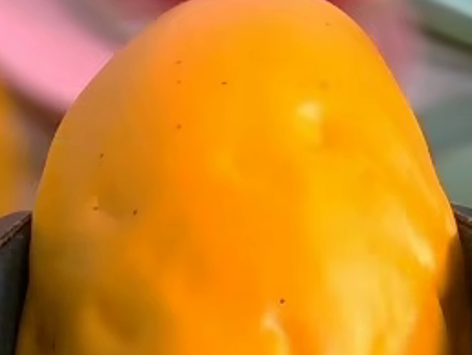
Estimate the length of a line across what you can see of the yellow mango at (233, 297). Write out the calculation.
Physical span ≈ 4.9 cm
Edges: (28, 297), (465, 297)
Span in the image = 465 − 28 = 437 px
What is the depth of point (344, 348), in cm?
6.8
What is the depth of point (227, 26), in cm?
8.9
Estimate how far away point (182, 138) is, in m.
0.079
